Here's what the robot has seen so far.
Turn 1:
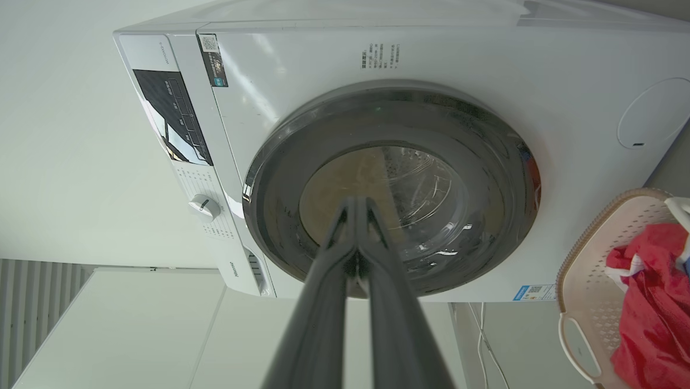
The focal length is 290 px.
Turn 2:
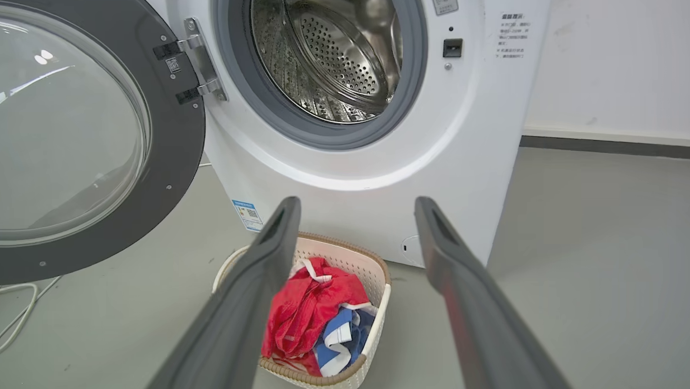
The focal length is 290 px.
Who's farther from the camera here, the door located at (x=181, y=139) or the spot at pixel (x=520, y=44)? door located at (x=181, y=139)
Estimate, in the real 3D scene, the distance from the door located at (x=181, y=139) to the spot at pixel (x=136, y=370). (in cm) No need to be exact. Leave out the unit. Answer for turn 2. 48
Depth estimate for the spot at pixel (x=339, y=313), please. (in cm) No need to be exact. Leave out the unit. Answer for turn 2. 50
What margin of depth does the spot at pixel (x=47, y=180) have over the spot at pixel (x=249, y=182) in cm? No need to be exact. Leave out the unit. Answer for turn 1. 81
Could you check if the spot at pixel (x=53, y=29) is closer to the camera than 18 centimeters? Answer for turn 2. No
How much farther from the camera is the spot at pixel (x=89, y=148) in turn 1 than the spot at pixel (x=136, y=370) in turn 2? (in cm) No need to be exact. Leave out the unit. 54
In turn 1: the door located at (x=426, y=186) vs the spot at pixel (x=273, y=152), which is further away door located at (x=426, y=186)
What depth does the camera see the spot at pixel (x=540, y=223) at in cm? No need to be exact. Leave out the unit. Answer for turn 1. 53
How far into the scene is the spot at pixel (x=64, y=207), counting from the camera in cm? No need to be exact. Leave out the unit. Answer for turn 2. 42
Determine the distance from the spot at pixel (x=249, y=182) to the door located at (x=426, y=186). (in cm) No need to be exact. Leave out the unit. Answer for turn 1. 31
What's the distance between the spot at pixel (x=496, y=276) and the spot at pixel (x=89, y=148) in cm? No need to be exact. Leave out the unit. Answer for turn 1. 148
